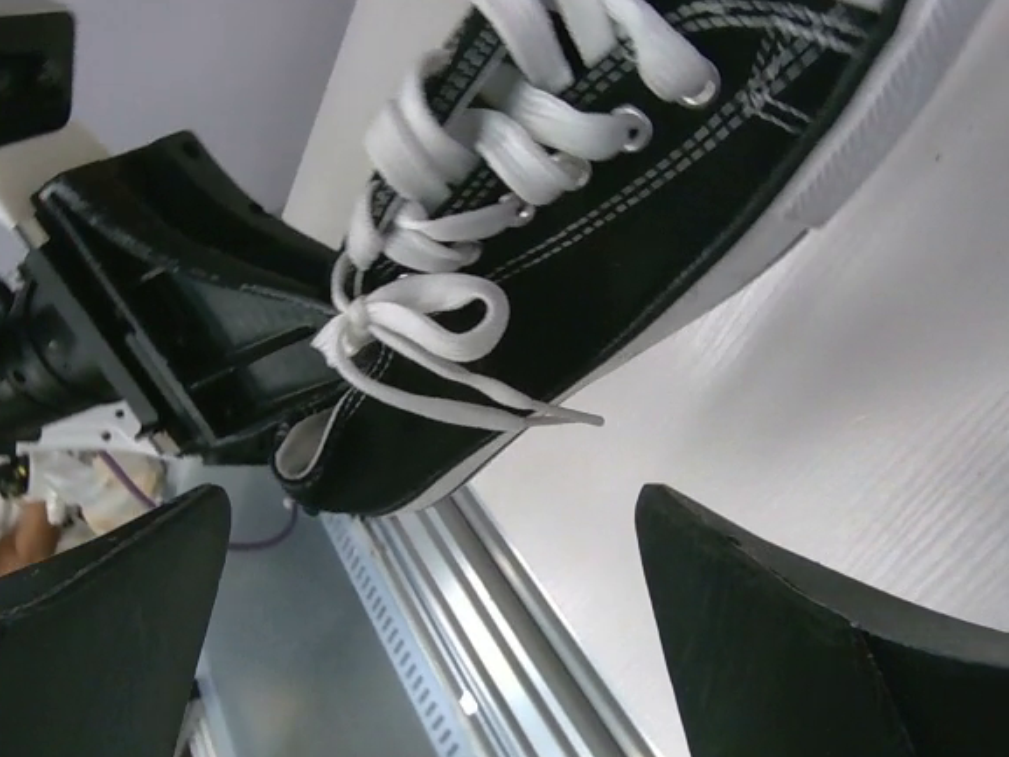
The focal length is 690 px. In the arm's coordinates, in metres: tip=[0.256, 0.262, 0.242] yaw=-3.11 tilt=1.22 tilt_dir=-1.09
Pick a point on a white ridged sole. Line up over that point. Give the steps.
White ridged sole: at (852, 133)
Going straight down, the gripper lands at: (830, 494)
Offset right in the picture ≈ 0.076 m
Offset up in the picture ≈ 0.067 m
Picture right, in the arm's axes = (cos(yaw), sin(yaw)) = (cos(-3.11), sin(-3.11)) = (-1.000, -0.032)
Picture up, in the arm's axes = (-sin(yaw), cos(yaw)) = (0.032, -1.000)
Move = offset right × picture right + offset up × picture up = 0.076 × (-1.000, -0.032) + 0.067 × (0.032, -1.000) = (-0.074, -0.069) m
Goal = tip + move = (0.256, 0.262) + (-0.074, -0.069) = (0.182, 0.193) m
Length of the move = √((-0.074)² + (-0.069)²) = 0.101 m
Already lined up (within 0.02 m)? 0.101 ≥ 0.02, so no
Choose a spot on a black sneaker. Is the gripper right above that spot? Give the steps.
Black sneaker: at (649, 133)
Going straight down, the gripper lands at: (830, 494)
Offset right in the picture ≈ 0.041 m, ignoring height (the point only appears left of the landing spot because of the viewpoint)
Offset up in the picture ≈ 0.076 m
Picture right, in the arm's axes = (cos(yaw), sin(yaw)) = (cos(-3.11), sin(-3.11)) = (-1.000, -0.032)
Picture up, in the arm's axes = (-sin(yaw), cos(yaw)) = (0.032, -1.000)
Move = offset right × picture right + offset up × picture up = 0.041 × (-1.000, -0.032) + 0.076 × (0.032, -1.000) = (-0.039, -0.077) m
Goal = tip + move = (0.256, 0.262) + (-0.039, -0.077) = (0.217, 0.185) m
Length of the move = √((-0.039)² + (-0.077)²) = 0.086 m
Lined up (within 0.02 m)? 0.086 ≥ 0.02, so no
